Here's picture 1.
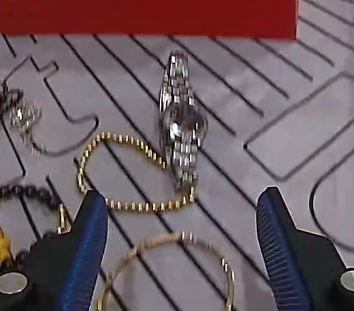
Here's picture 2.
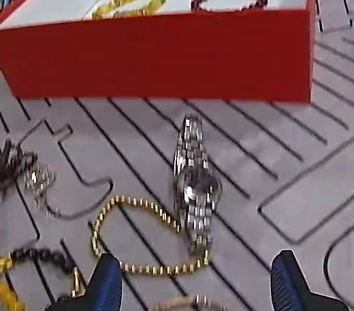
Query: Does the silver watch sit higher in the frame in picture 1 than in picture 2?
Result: yes
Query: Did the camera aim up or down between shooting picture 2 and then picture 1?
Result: down
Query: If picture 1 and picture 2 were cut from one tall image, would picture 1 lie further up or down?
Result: down
